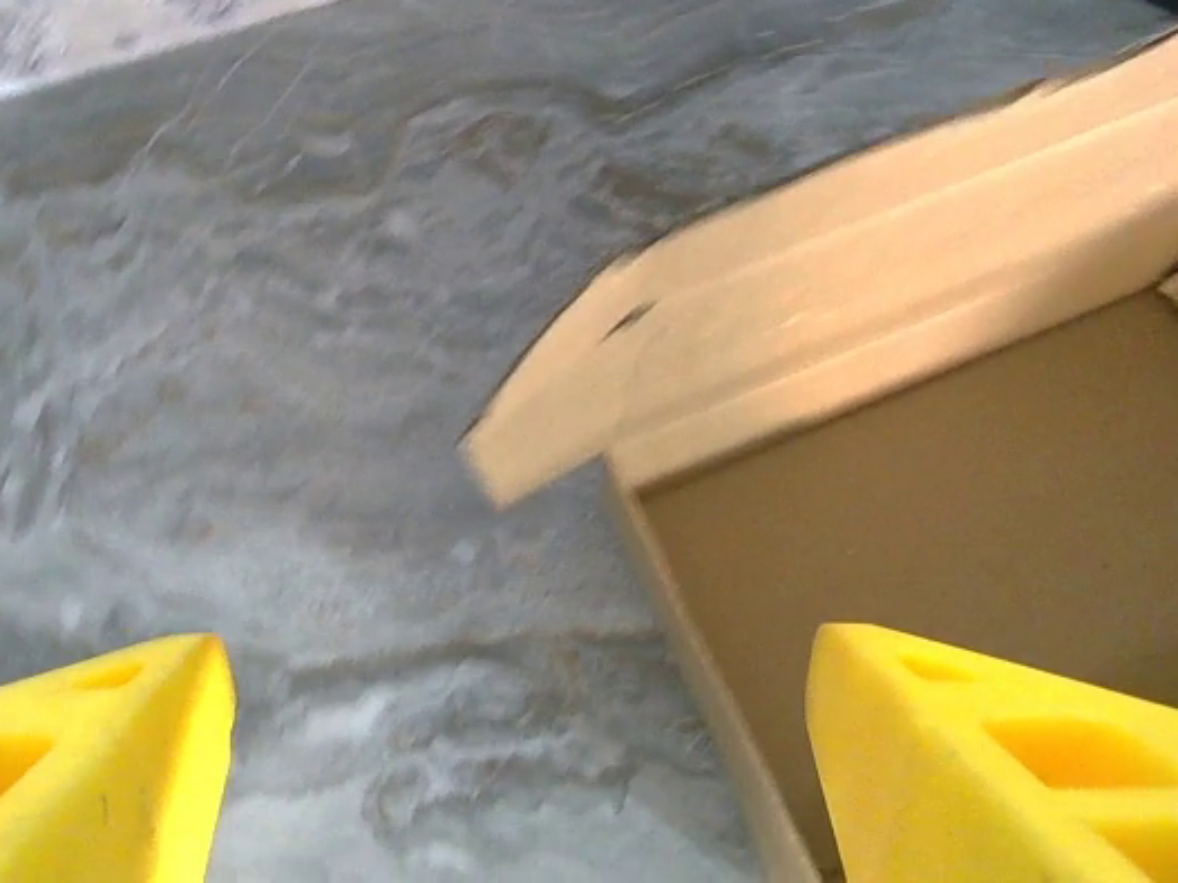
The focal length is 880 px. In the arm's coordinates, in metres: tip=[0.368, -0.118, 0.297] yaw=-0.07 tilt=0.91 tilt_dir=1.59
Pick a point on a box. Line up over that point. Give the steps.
Box: pixel (895, 392)
Spot straight below the gripper: (594, 755)
Gap right in the picture ≈ 0.137 m
Gap up in the picture ≈ 0.144 m
Picture right, in the arm's axes = (cos(yaw), sin(yaw)) = (cos(-0.07), sin(-0.07)) = (0.998, -0.070)
Picture up, in the arm's axes = (-sin(yaw), cos(yaw)) = (0.070, 0.998)
Move = gap right × picture right + gap up × picture up = 0.137 × (0.998, -0.070) + 0.144 × (0.070, 0.998) = (0.147, 0.134) m
Target = tip + move = (0.368, -0.118) + (0.147, 0.134) = (0.515, 0.016) m
Distance to move = √(0.147² + 0.134²) = 0.199 m
Lined up already (within 0.02 m)? 0.199 ≥ 0.02, so no
